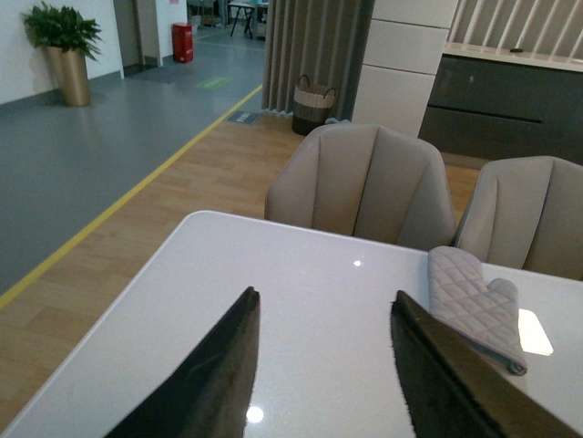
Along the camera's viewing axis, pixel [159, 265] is 66.9 cm out.
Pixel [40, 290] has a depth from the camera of 152.6 cm.
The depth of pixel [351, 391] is 48.7 cm.
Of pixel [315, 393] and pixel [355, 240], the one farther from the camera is pixel [355, 240].
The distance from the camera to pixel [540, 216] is 87.9 cm.
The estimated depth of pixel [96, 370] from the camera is 48.0 cm.
